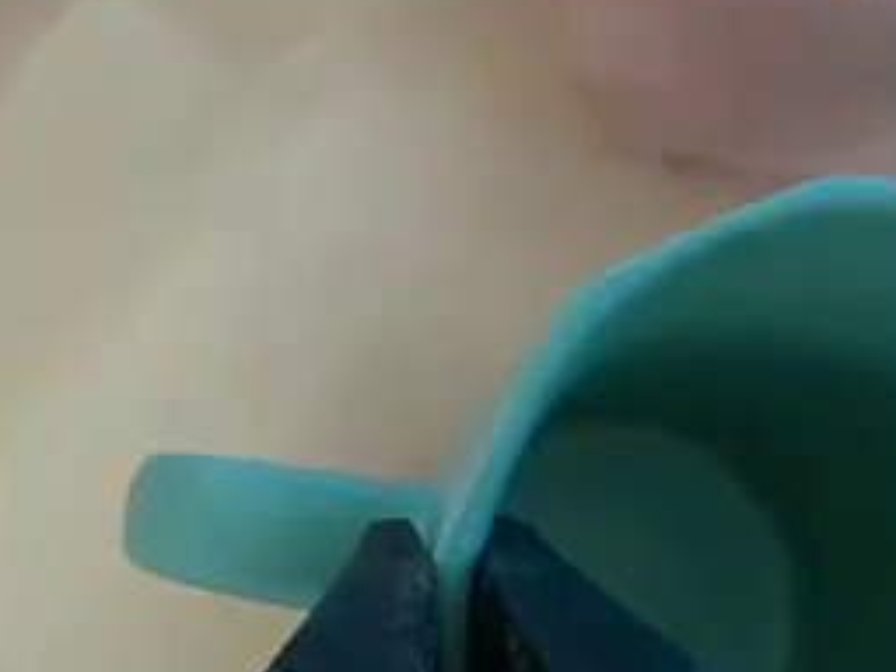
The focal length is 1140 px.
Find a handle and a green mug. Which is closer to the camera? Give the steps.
Handle: at (243, 526), depth ≈ 11.1 cm
Green mug: at (890, 442), depth ≈ 14.1 cm
Compare the depths: 11.1 < 14.1
Closer: handle
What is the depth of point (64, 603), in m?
0.205
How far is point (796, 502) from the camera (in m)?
0.158
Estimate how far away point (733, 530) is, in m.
0.164
